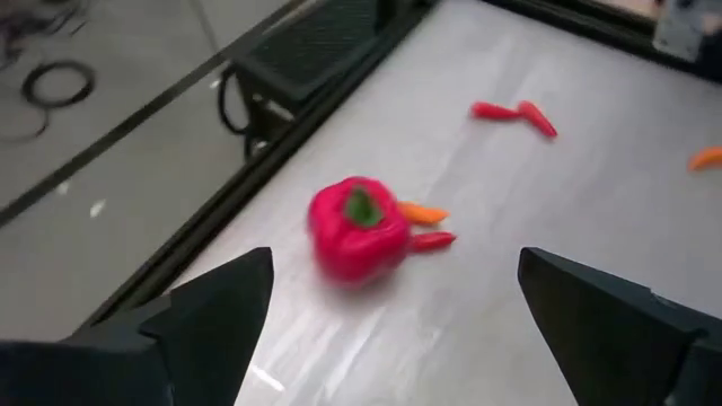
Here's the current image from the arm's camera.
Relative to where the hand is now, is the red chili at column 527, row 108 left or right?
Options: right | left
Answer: right
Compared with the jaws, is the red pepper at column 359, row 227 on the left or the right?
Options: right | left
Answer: left
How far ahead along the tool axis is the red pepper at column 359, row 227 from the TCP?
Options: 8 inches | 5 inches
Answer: 5 inches
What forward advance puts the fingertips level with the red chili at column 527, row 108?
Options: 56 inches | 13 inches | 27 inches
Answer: 13 inches
